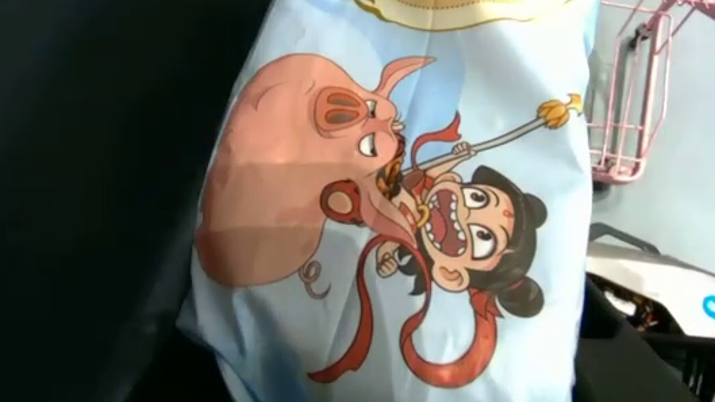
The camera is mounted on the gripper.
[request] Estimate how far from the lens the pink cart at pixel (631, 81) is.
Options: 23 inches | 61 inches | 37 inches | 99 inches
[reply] 37 inches
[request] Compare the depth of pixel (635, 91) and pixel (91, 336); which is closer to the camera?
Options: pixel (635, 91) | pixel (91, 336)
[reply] pixel (91, 336)
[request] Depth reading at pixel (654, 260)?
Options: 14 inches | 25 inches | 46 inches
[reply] 25 inches
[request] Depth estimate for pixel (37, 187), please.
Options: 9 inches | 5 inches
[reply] 9 inches
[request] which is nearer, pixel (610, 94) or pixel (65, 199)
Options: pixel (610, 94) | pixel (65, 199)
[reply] pixel (65, 199)
